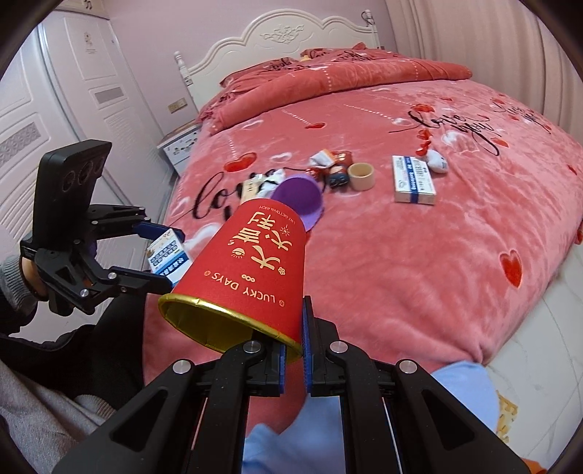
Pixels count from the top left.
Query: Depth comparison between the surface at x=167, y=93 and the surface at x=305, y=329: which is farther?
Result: The surface at x=167, y=93
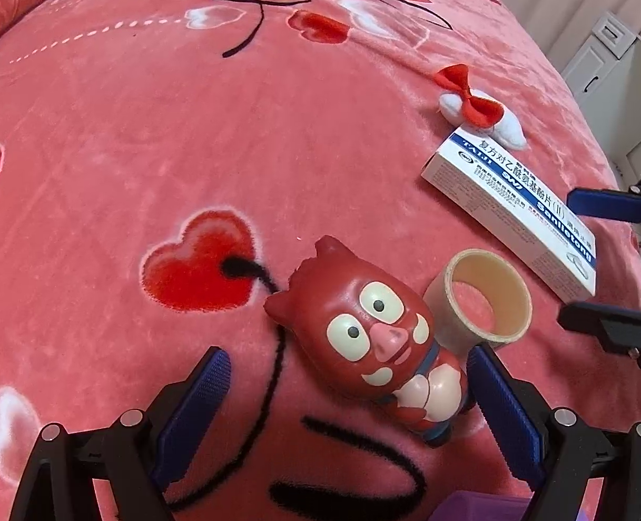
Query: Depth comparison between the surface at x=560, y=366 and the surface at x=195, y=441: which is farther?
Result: The surface at x=560, y=366
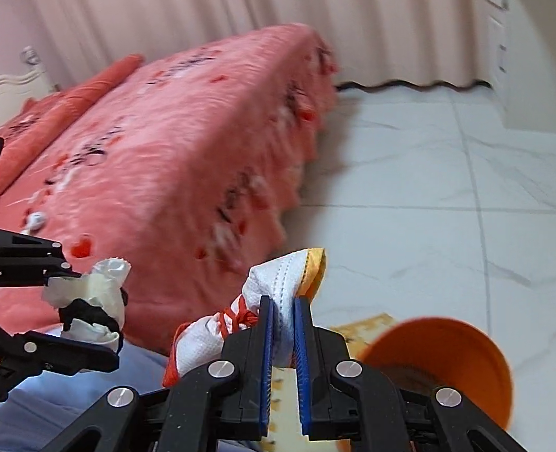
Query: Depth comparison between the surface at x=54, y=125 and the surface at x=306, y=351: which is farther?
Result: The surface at x=54, y=125
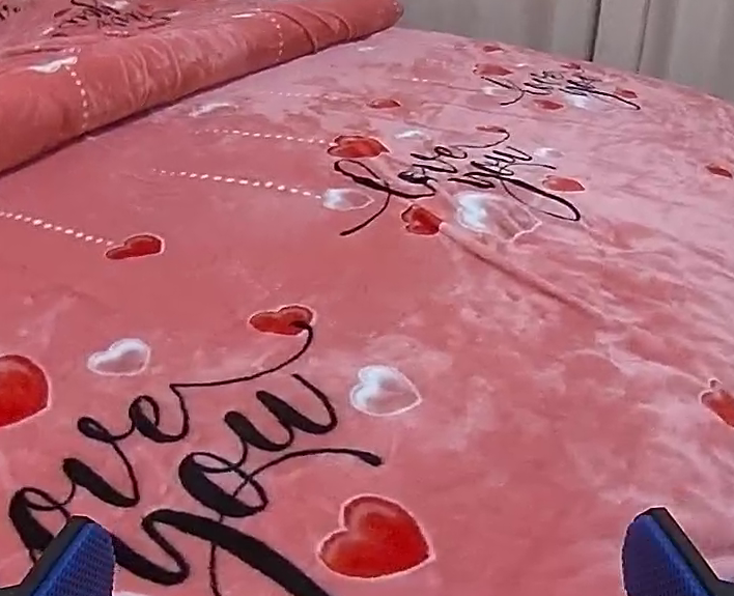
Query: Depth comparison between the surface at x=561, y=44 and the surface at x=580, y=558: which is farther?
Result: The surface at x=561, y=44
